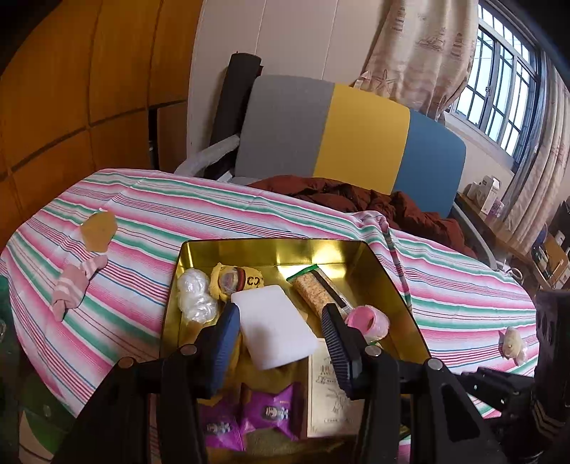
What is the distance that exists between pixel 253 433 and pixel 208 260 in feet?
0.75

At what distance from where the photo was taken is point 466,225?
72.8cm

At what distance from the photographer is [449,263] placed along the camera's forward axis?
1.397 ft

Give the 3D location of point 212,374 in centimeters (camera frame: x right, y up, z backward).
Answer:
(-2.3, -4.3, -6.5)

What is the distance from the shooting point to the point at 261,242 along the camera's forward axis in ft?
0.99

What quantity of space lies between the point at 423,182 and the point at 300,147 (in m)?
0.60

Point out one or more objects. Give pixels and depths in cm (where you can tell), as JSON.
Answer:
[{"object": "brown jacket", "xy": [356, 199], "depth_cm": 68.5}, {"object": "pink striped sock", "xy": [74, 283]}, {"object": "pink hair roller", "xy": [367, 319], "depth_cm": 20.3}, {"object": "striped cloth", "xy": [142, 213], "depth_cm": 38.6}, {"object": "cracker pack", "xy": [316, 291], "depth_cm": 28.0}, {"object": "white sponge block", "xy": [274, 327], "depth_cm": 18.6}]

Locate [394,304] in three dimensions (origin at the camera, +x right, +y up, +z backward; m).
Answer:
(0.151, -0.073, -0.255)

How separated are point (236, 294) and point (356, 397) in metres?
0.18

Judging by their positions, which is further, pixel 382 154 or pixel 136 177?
pixel 382 154

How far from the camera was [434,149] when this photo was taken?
0.77 m

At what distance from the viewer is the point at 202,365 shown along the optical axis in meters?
0.07

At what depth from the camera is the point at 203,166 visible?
694 mm

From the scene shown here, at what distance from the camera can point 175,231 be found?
361mm

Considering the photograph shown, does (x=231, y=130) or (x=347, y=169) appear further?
(x=231, y=130)

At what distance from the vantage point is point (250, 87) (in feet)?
2.86

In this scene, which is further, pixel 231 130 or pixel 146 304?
pixel 231 130

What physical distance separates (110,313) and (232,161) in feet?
3.21
